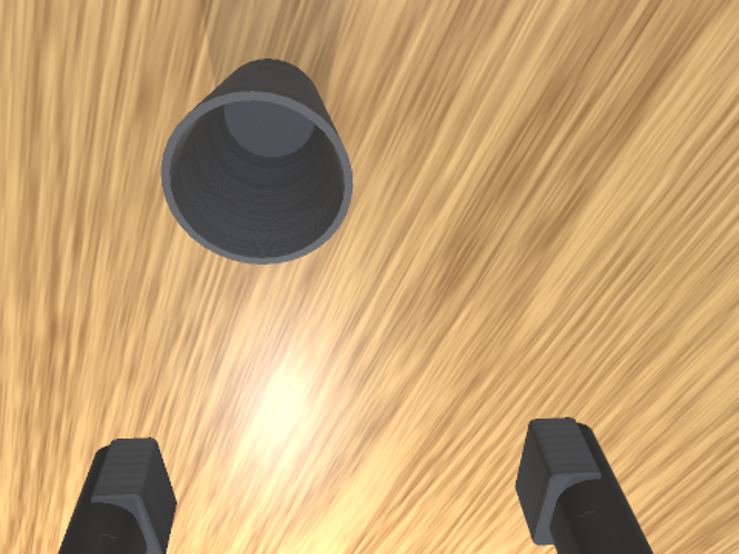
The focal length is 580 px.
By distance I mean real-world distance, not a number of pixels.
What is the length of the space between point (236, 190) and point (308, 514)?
307 millimetres

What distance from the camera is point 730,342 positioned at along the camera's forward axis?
37.6 cm

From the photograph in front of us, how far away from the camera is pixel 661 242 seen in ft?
1.07

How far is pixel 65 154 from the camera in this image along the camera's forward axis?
269 millimetres

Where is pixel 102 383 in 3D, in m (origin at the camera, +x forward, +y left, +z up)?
(0.358, 0.170, -0.068)

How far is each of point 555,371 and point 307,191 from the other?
0.22 meters

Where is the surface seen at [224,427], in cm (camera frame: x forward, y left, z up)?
(38.9, 9.9, -10.2)

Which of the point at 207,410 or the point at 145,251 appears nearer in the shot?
the point at 145,251

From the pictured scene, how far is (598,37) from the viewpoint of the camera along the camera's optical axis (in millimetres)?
260

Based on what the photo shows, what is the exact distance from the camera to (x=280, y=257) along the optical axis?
0.22 m

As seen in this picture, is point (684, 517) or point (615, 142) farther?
point (684, 517)

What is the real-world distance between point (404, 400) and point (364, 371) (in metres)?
0.04

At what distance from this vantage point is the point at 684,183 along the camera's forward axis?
1.005 ft

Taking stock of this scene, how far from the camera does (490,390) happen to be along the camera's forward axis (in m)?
0.39

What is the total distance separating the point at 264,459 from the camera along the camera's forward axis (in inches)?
16.24

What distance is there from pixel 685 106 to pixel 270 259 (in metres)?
0.21

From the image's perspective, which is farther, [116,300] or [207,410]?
[207,410]
